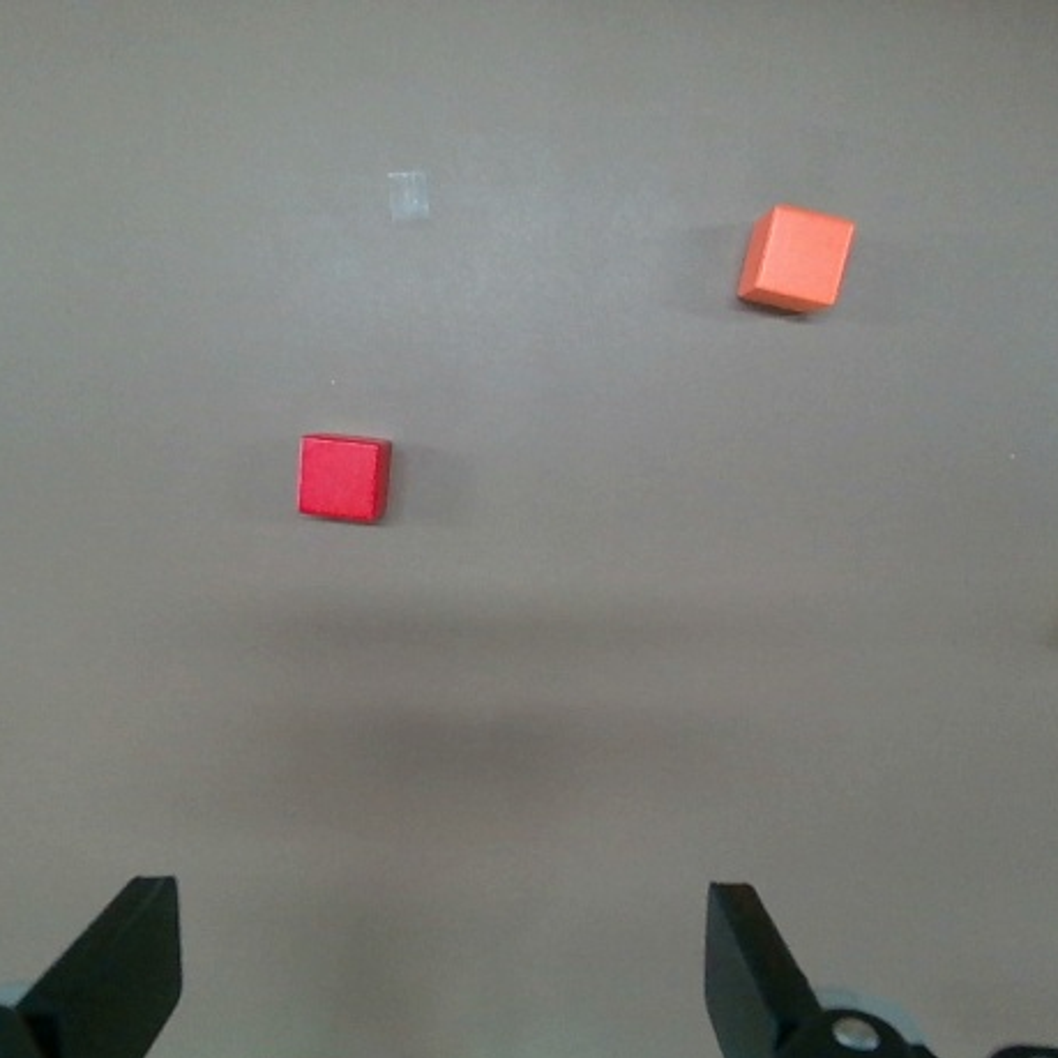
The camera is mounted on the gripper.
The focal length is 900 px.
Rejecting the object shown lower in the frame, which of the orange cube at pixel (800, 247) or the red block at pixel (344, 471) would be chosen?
the orange cube
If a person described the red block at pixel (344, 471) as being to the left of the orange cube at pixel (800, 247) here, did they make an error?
no
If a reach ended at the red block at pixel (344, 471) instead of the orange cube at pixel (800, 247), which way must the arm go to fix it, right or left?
right
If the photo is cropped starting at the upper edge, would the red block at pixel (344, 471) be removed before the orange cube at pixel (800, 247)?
no
